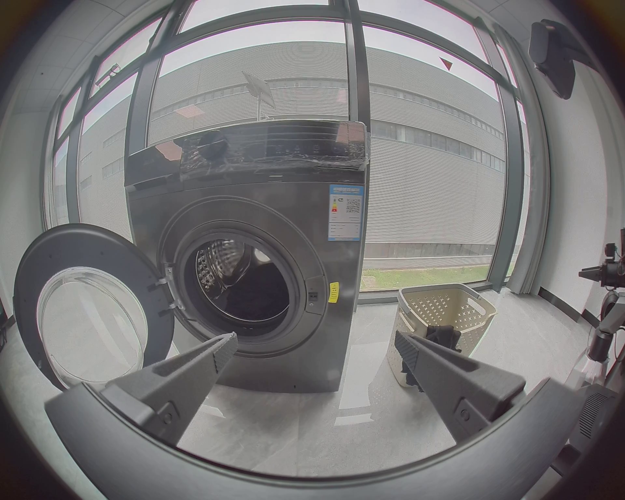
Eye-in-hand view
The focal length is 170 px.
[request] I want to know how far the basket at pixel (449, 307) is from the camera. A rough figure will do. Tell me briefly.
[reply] Around 26 inches.
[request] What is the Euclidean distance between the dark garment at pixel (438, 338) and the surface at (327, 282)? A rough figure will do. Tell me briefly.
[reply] Close to 14 inches.
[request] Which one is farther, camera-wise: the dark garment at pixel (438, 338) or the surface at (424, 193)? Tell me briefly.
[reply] The surface at (424, 193) is the more distant one.
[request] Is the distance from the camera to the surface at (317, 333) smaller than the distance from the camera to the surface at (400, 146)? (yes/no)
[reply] yes
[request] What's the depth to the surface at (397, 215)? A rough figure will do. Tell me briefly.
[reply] 38 inches or so.
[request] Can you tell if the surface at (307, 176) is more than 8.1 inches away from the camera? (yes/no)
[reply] yes
